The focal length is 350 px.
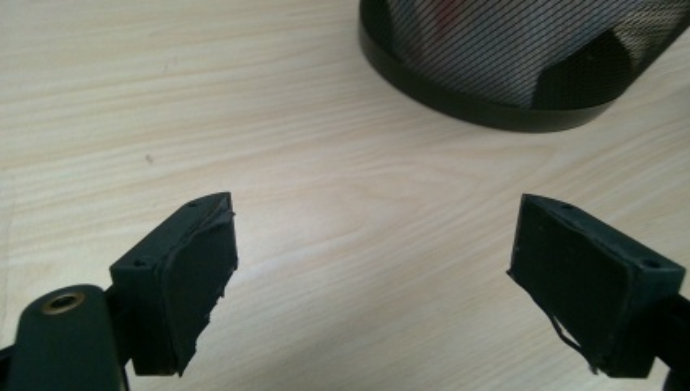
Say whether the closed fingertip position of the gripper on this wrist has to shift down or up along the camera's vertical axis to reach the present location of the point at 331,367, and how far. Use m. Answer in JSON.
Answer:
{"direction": "down", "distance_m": 0.056}

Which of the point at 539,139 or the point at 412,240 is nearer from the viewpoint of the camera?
the point at 412,240

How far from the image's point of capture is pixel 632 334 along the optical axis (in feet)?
0.214

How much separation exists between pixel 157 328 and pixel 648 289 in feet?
0.296

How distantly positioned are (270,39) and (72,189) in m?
0.162

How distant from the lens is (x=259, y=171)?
180mm

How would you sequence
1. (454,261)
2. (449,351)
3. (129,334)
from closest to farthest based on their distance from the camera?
(129,334), (449,351), (454,261)

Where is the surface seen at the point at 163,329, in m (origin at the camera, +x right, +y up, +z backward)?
(-0.034, -0.026, -0.066)

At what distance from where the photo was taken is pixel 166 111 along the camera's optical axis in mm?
200

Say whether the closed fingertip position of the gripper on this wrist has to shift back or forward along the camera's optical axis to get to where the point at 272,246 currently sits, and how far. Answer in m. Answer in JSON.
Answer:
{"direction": "forward", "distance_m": 0.043}

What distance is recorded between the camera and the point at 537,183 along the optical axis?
0.194 m

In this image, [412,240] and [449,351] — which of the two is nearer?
[449,351]

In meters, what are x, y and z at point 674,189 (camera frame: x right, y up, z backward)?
(0.191, 0.003, -0.202)

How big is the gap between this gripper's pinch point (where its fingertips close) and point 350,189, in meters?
0.067

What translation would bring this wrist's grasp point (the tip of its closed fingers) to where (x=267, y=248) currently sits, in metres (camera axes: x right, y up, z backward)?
(-0.044, -0.017, -0.042)

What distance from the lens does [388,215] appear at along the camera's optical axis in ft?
0.562

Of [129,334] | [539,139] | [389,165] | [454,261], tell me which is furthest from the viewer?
[539,139]

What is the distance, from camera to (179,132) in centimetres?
19.1

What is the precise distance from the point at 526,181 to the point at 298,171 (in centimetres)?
12.5

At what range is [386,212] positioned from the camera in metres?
0.172

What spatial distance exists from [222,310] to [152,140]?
10.4 centimetres

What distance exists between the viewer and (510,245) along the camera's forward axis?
0.168 metres

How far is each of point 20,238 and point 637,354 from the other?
20.7cm

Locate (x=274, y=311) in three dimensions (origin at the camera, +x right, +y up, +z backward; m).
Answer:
(-0.027, -0.046, -0.138)

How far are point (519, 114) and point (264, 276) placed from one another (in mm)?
171

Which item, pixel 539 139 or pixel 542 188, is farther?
pixel 539 139

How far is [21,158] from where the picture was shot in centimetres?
17.1
